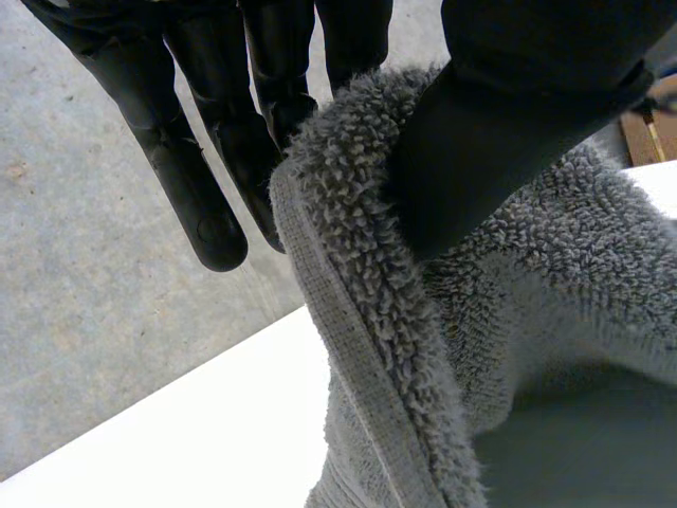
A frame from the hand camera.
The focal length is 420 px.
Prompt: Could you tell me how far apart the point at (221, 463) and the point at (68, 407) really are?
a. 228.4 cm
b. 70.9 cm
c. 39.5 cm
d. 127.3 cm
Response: c.

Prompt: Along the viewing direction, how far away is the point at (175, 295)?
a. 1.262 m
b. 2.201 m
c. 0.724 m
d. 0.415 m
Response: c.

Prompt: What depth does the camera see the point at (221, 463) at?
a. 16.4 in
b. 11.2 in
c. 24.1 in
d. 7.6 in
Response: a.

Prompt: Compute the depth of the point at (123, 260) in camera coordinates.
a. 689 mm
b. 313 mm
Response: a.

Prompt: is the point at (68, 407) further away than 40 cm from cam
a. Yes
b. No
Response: a.

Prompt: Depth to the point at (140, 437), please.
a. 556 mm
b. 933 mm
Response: a.

